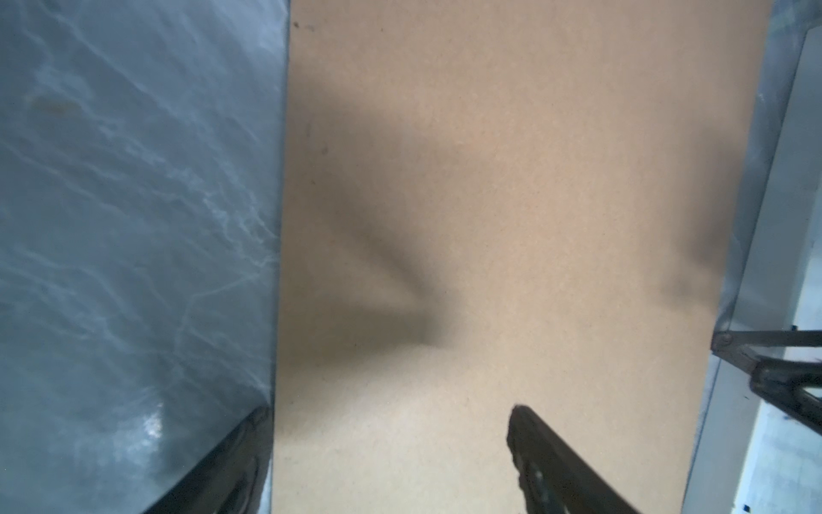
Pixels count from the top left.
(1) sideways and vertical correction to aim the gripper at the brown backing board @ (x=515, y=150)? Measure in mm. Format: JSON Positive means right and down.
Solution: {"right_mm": 49, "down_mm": -73}
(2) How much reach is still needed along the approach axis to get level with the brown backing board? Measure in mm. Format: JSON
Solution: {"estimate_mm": 57}
